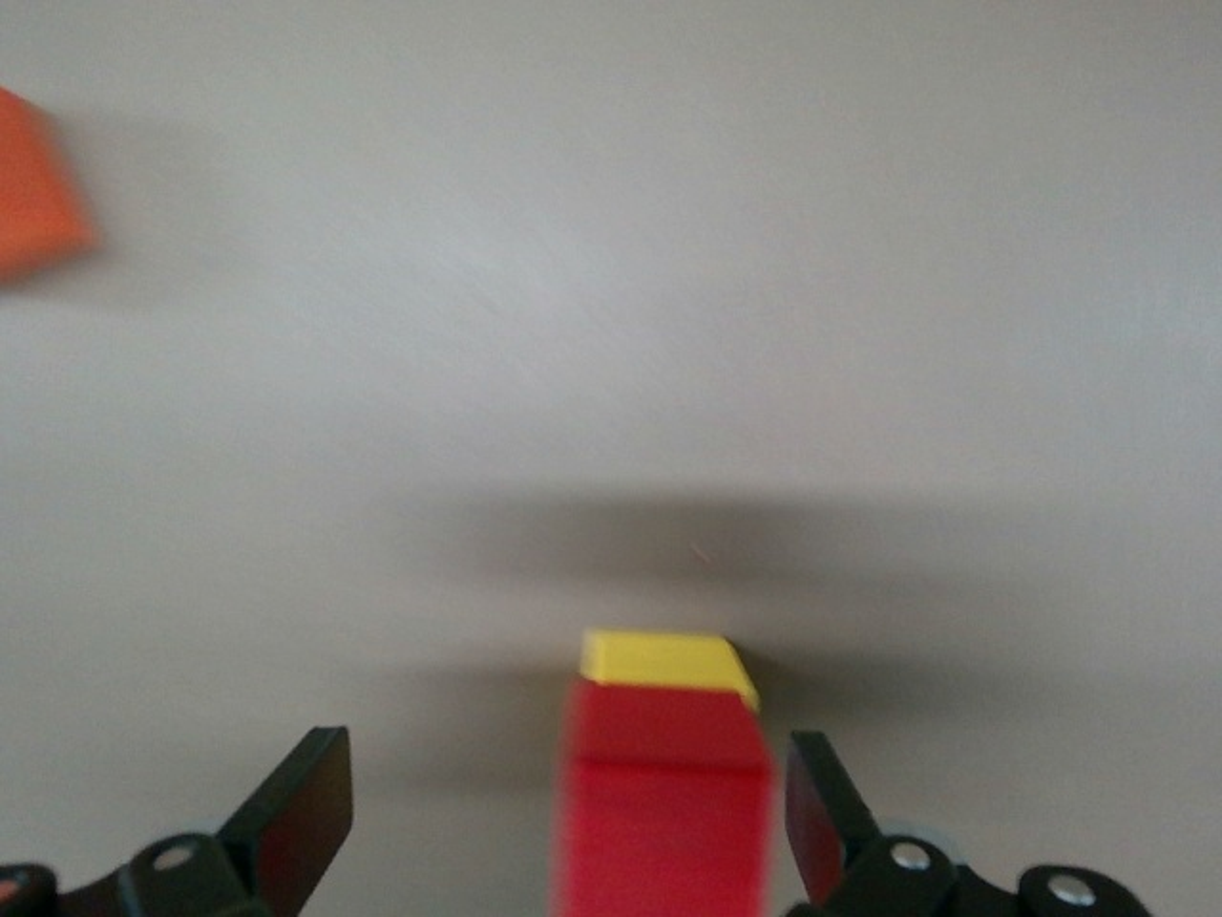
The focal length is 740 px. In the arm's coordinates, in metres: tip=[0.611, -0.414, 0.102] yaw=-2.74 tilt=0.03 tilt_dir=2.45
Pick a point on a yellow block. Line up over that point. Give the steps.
Yellow block: pixel (617, 658)
Going straight down, the gripper lands at: (584, 606)
Offset right in the picture ≈ 0.012 m
Offset up in the picture ≈ -0.010 m
Picture right, in the arm's axes = (cos(yaw), sin(yaw)) = (cos(-2.74), sin(-2.74)) = (-0.920, -0.391)
Picture up, in the arm's axes = (-sin(yaw), cos(yaw)) = (0.391, -0.920)
Move = offset right × picture right + offset up × picture up = 0.012 × (-0.920, -0.391) + (-0.010) × (0.391, -0.920) = (-0.015, 0.005) m
Target = tip + move = (0.611, -0.414) + (-0.015, 0.005) = (0.596, -0.409) m
Distance to move = √((-0.015)² + 0.005²) = 0.016 m
Lined up before the move (within 0.02 m)? 0.016 < 0.02, so yes
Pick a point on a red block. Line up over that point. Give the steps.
Red block: pixel (669, 768)
Going straight down, the gripper lands at: (584, 606)
Offset right in the picture ≈ 0.023 m
Offset up in the picture ≈ -0.011 m
Picture right, in the arm's axes = (cos(yaw), sin(yaw)) = (cos(-2.74), sin(-2.74)) = (-0.920, -0.391)
Picture up, in the arm's axes = (-sin(yaw), cos(yaw)) = (0.391, -0.920)
Move = offset right × picture right + offset up × picture up = 0.023 × (-0.920, -0.391) + (-0.011) × (0.391, -0.920) = (-0.025, 0.001) m
Target = tip + move = (0.611, -0.414) + (-0.025, 0.001) = (0.586, -0.413) m
Distance to move = √((-0.025)² + 0.001²) = 0.025 m
Lined up before the move (within 0.02 m)? 0.025 ≥ 0.02, so no
